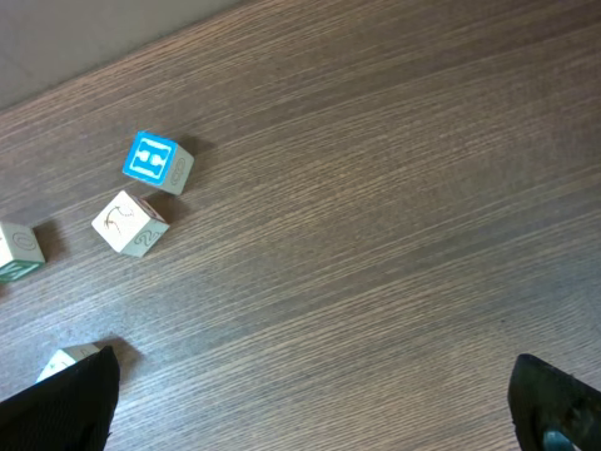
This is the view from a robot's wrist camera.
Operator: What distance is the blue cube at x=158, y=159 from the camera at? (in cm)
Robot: 26.9
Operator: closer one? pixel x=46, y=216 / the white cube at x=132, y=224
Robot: white cube at x=132, y=224
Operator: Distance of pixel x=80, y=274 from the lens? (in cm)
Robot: 29.5
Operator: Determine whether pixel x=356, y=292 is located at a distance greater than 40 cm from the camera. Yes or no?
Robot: no
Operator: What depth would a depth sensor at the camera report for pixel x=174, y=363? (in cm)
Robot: 27.5
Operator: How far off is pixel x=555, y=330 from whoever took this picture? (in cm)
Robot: 24.7
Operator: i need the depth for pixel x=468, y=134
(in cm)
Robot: 27.5
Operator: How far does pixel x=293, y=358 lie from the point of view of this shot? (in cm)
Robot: 26.5
